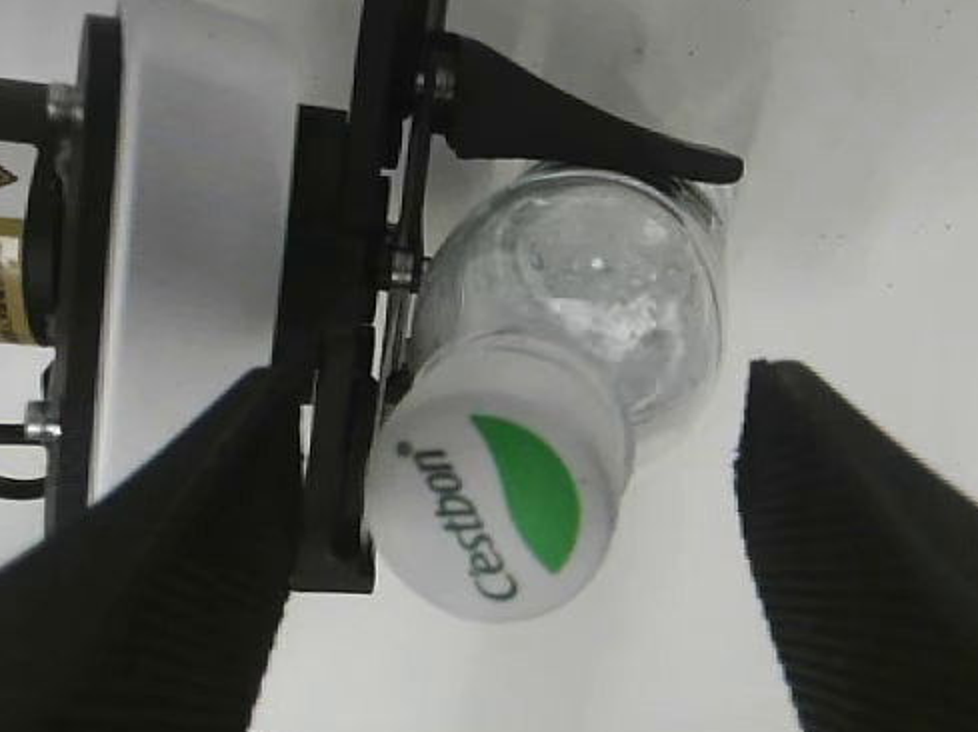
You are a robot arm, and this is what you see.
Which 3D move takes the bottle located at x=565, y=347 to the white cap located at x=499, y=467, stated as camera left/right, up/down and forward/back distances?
left 0.8 cm, down 1.2 cm, back 1.3 cm
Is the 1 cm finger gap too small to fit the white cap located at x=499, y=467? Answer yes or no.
yes
